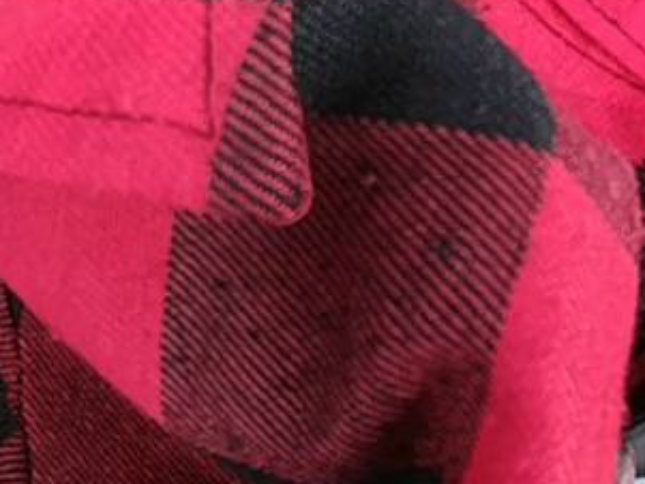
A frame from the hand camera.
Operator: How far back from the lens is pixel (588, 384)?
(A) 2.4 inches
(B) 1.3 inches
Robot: (A)
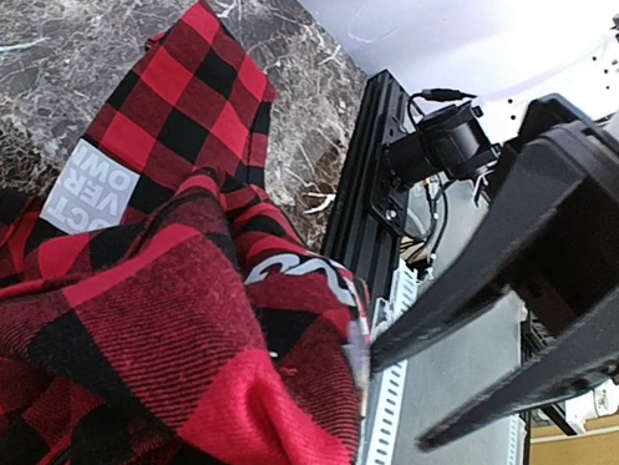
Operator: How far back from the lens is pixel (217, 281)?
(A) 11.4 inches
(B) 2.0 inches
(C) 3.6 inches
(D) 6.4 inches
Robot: (C)
